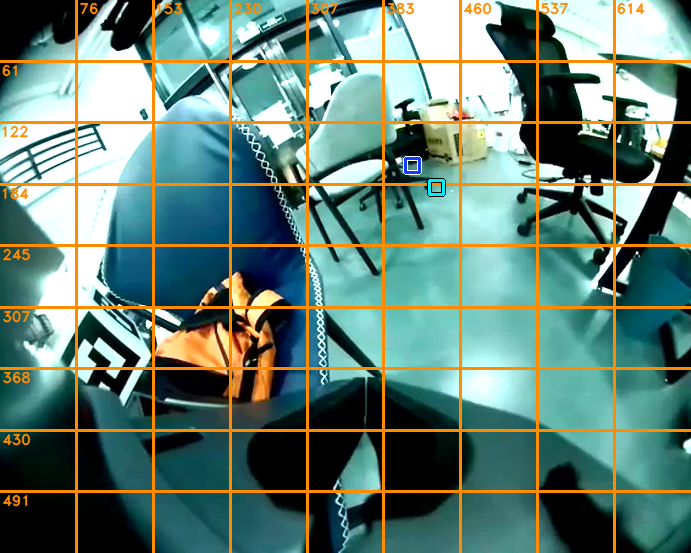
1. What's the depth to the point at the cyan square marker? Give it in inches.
55.7
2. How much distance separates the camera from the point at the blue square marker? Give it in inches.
85.8
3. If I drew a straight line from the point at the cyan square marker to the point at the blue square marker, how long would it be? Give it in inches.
41.1
